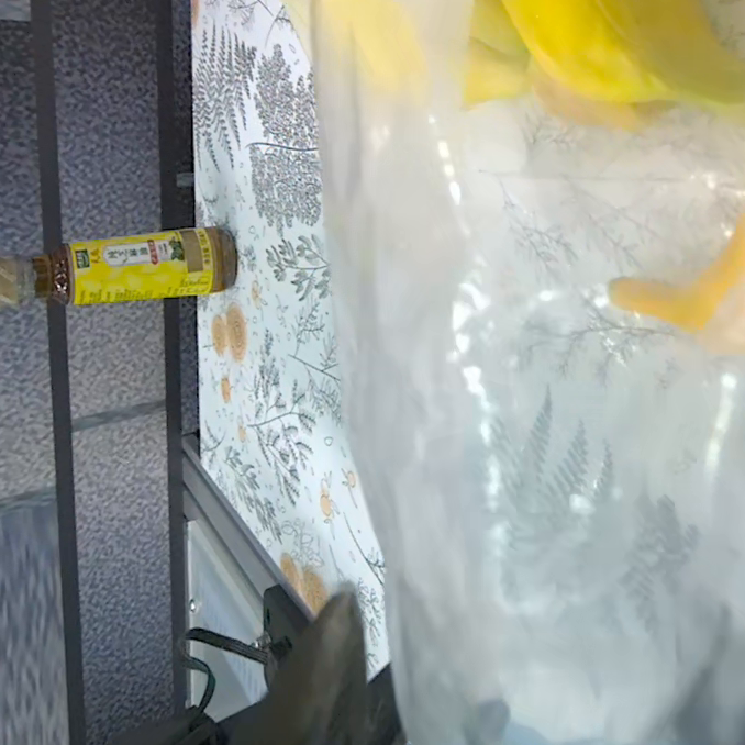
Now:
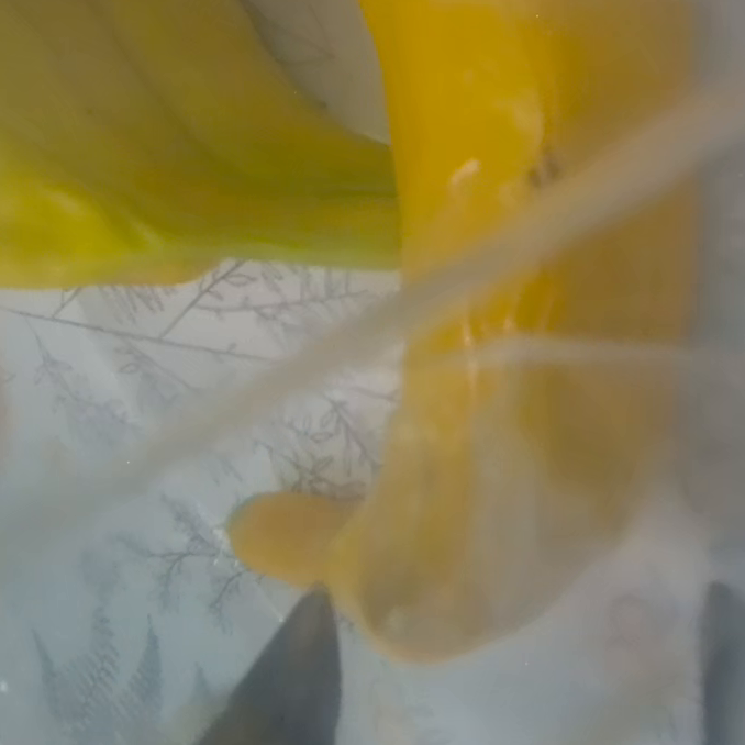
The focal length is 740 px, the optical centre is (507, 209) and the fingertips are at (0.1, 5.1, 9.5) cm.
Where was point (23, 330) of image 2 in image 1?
[495, 185]
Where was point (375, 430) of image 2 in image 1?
[735, 217]
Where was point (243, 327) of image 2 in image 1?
[661, 158]
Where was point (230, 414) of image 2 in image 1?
[640, 220]
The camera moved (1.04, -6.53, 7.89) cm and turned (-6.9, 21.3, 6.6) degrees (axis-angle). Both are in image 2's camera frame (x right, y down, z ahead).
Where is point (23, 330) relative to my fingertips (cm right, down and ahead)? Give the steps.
Same point in image 1: (495, 185)
Lens distortion: small
Corrected for the turn = (495, 185) rotated by (6.9, -21.3, -6.6) degrees = (194, 107)
Shift in y = 107 - 330 = -223 px
Pixels from centre = 107 - 209 = -102 px
Depth = (focal length * move down - pixels from centre * move ahead) / shift = (740 * (-6.53) - (-102) * 7.89) / (-223) = (-4832.2 - (-804.78)) / (-223) = -4027.42 / (-223) = 18.1 cm
Right of the camera ~ -11.9 cm
Down from the camera ~ 2.7 cm
Offset = (right, down, depth) - fingertips = (-11.9, 2.7, 18.1) - (0.1, 5.1, 9.5) = (-12.0, -2.4, 8.6) cm
Would closing now pinch that exact spot? no
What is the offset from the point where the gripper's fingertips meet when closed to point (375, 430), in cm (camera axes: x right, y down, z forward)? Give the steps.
Same point in image 1: (735, 217)
Lens distortion: small
Corrected for the turn = (735, 217) rotated by (6.9, -21.3, -6.6) degrees = (448, 118)
Shift in y = 118 - 430 = -312 px
Pixels from centre = 118 - 209 = -91 px
Depth = (focal length * move down - pixels from centre * move ahead) / shift = (740 * (-6.53) - (-91) * 7.89) / (-312) = (-4832.2 - (-717.99)) / (-312) = -4114.21 / (-312) = 13.2 cm
Right of the camera ~ -2.4 cm
Down from the camera ~ 3.7 cm
Offset = (right, down, depth) - fingertips = (-2.4, 3.7, 13.2) - (0.1, 5.1, 9.5) = (-2.5, -1.4, 3.7) cm
Would closing now pinch that exact spot? no
